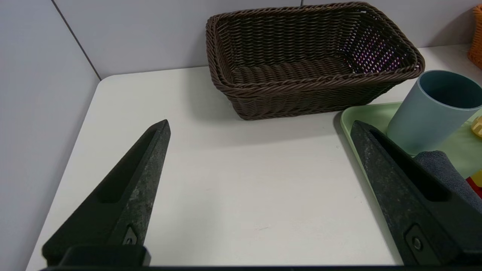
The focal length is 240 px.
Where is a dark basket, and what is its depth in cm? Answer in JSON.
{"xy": [312, 56], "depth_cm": 48.0}
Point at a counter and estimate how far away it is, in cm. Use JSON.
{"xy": [226, 180], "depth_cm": 33.7}
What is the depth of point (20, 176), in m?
0.295
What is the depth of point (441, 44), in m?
0.517
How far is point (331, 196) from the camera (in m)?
0.317
